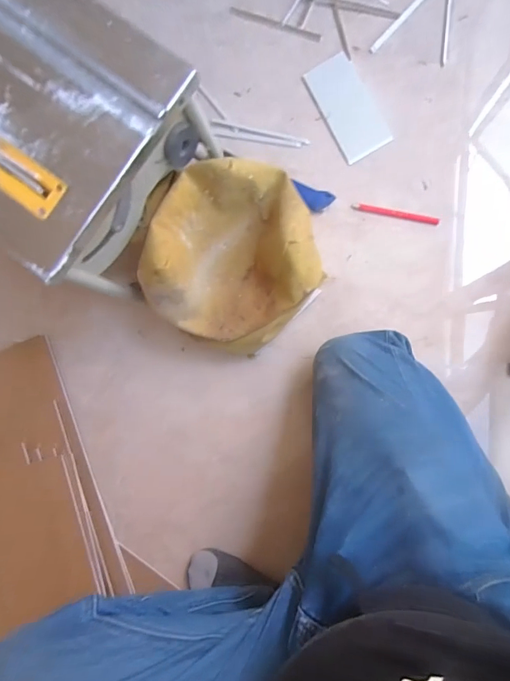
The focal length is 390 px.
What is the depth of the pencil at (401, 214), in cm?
69.4
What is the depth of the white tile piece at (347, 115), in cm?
70.0
